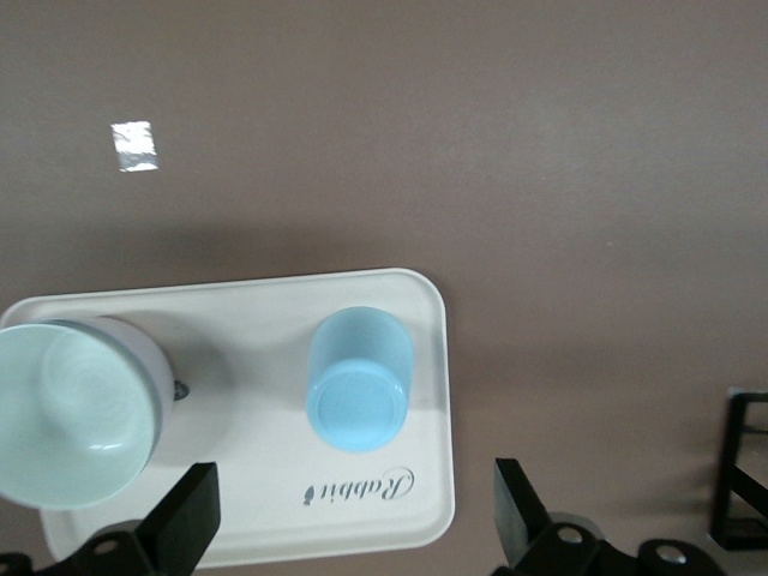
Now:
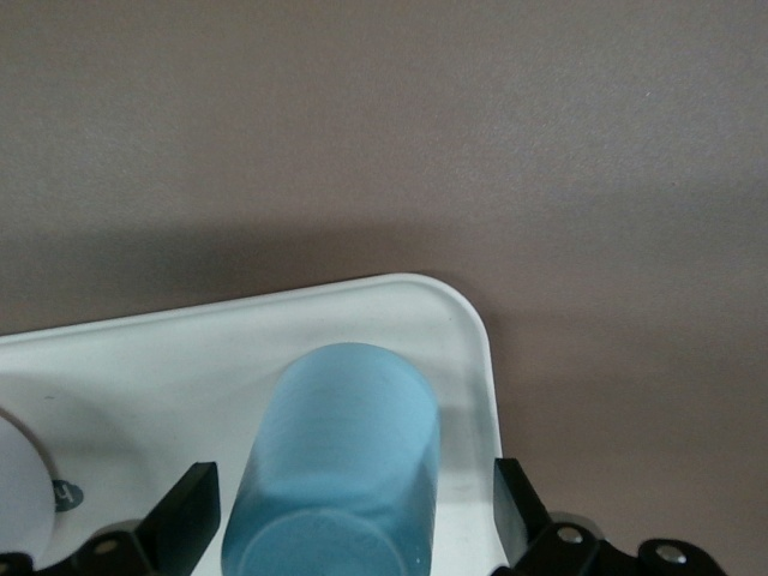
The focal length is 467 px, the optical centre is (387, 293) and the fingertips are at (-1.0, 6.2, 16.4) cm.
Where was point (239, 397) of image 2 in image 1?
[294, 335]
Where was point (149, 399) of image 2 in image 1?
[239, 333]
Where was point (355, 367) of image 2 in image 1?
[368, 318]
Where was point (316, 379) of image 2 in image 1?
[346, 322]
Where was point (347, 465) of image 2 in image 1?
[370, 357]
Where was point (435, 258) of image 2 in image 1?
[418, 261]
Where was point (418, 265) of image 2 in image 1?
[408, 264]
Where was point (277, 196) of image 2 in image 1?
[327, 215]
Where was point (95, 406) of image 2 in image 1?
[204, 335]
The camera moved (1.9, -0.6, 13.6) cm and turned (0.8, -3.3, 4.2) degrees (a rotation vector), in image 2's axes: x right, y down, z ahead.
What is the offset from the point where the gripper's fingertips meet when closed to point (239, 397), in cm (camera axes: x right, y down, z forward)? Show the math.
Same point in image 1: (294, 335)
Lens distortion: small
With the camera's turn undone = (294, 335) rotated by (-0.8, 3.3, -4.2) degrees = (325, 347)
Shift in x = 325 − 239 = 86 px
Pixels from centre = 325 − 387 = -62 px
Depth = (focal length × move right − pixels from centre × move ahead) ÷ shift = (467 × 1.9 − (-62) × 13.6) ÷ 86 = (887.3 − (-843.2)) ÷ 86 = 1730.5 ÷ 86 = 20.1 cm
Right of the camera = (x − centre x) × depth ÷ focal length = (239 − 387) × 20.1 ÷ 467 = -6.4 cm
Down from the camera = (y − centre y) × depth ÷ focal length = (397 − 293) × 20.1 ÷ 467 = 4.5 cm
Offset = (right, down, depth) − fingertips = (-6.4, 4.5, 20.1) − (-1.0, 6.2, 16.4) = (-5.4, -1.7, 3.7) cm
If I closed now, would that point be between the fingertips? no
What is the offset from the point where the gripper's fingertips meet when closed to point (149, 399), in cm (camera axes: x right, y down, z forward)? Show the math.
Same point in image 1: (239, 333)
Lens distortion: small
With the camera's turn undone = (239, 333) rotated by (-0.8, 3.3, -4.2) degrees = (271, 348)
Shift in x = 271 − 149 = 122 px
Pixels from centre = 271 − 387 = -116 px
Depth = (focal length × move right − pixels from centre × move ahead) ÷ shift = (467 × 1.9 − (-116) × 13.6) ÷ 122 = (887.3 − (-1577.6)) ÷ 122 = 2464.9 ÷ 122 = 20.2 cm
Right of the camera = (x − centre x) × depth ÷ focal length = (149 − 387) × 20.2 ÷ 467 = -10.3 cm
Down from the camera = (y − centre y) × depth ÷ focal length = (399 − 293) × 20.2 ÷ 467 = 4.6 cm
Offset = (right, down, depth) − fingertips = (-10.3, 4.6, 20.2) − (-1.0, 6.2, 16.4) = (-9.3, -1.6, 3.8) cm
If I closed now, would that point be between the fingertips? no
